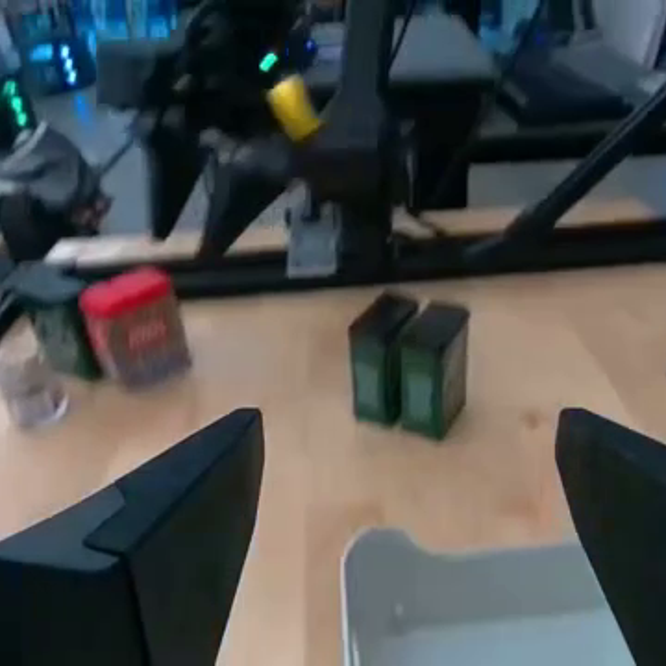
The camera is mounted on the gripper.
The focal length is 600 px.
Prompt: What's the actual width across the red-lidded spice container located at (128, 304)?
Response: Approx. 0.068 m.

